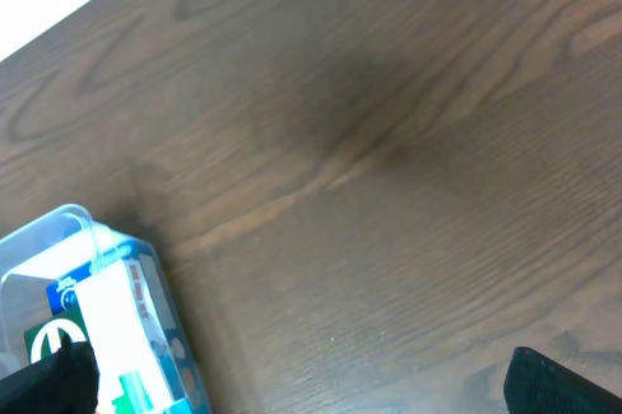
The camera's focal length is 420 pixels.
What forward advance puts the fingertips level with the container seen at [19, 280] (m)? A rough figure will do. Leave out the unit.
0.23

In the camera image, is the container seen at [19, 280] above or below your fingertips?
above

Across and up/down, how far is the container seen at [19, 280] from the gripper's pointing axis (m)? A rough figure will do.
left 0.24, down 0.12

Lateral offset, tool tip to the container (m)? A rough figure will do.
left 0.24

